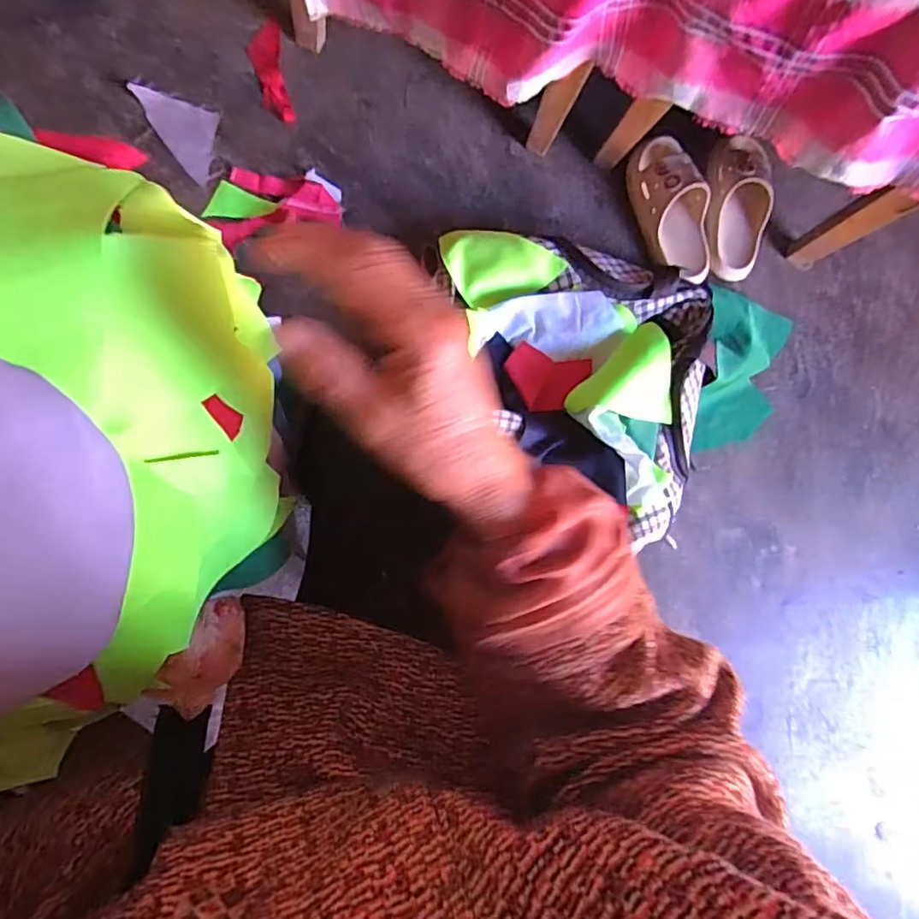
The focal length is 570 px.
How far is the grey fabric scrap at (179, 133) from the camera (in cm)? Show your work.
Edges: (127, 82), (206, 185)
True span ≈ 17.4 cm
Span in the image = √((206 − 127)² + (185 − 82)²) = 130 px
Depth = focal length × true span / span in the image = 570 × 17.4 / 130 = 76.3 cm
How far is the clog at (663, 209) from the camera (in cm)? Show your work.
Edges: (652, 137), (700, 284)
True span ≈ 22.8 cm
Span in the image = √((700 − 652)² + (284 − 137)²) = 155 px
Depth = focal length × true span / span in the image = 570 × 22.8 / 155 = 83.8 cm
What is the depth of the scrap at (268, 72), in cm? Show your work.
Edges: (267, 20), (286, 124)
True span ≈ 14.6 cm
Span in the image = √((286 − 267)² + (124 − 20)²) = 106 px
Depth = focal length × true span / span in the image = 570 × 14.6 / 106 = 78.5 cm
